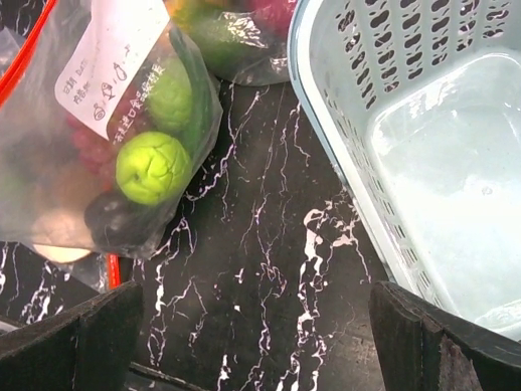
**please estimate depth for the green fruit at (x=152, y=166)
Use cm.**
The depth is 34.6 centimeters.

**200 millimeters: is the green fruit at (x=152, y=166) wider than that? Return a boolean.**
false

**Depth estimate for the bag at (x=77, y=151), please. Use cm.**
Estimated at 31.4 centimeters.

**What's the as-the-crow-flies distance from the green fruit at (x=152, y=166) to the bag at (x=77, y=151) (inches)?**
About 2.3 inches, straight-line.

